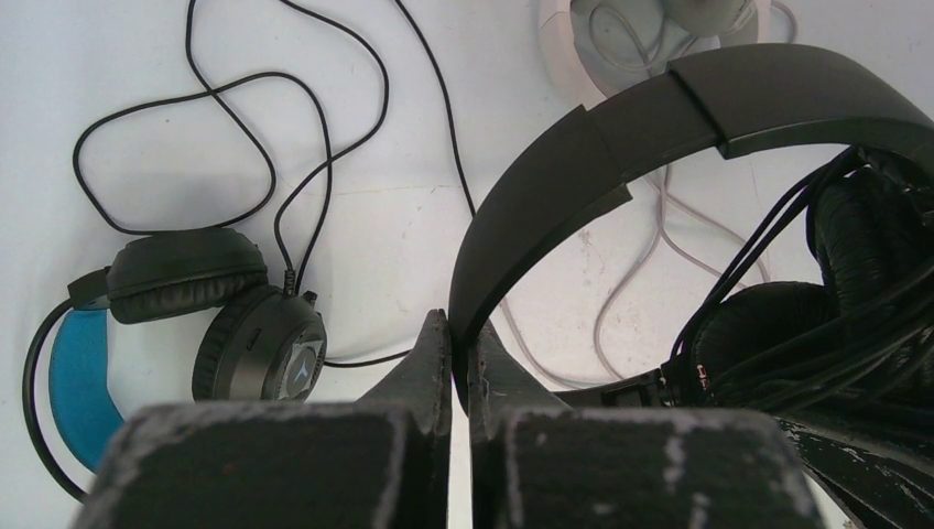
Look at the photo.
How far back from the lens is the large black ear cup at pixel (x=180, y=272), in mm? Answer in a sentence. Looking through the camera, the large black ear cup at pixel (x=180, y=272) is about 299 millimeters away.
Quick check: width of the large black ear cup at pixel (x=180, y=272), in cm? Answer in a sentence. The large black ear cup at pixel (x=180, y=272) is roughly 5.4 centimeters across.
